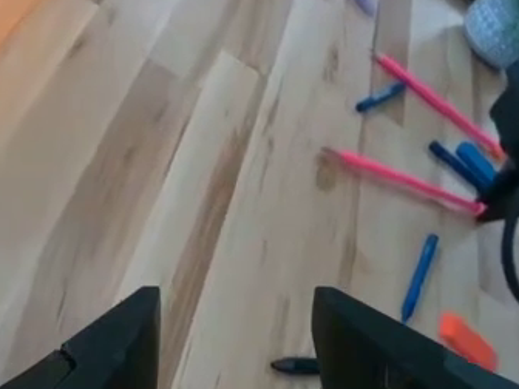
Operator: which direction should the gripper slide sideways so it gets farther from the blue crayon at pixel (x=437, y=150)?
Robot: left
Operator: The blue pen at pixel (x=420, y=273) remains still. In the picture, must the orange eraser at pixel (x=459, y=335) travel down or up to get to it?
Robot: up
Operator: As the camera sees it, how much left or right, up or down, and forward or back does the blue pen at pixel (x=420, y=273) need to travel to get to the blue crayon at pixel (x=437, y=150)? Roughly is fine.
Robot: right: 2 inches; up: 4 inches; forward: 3 inches
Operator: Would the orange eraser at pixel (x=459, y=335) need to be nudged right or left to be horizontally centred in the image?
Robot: left
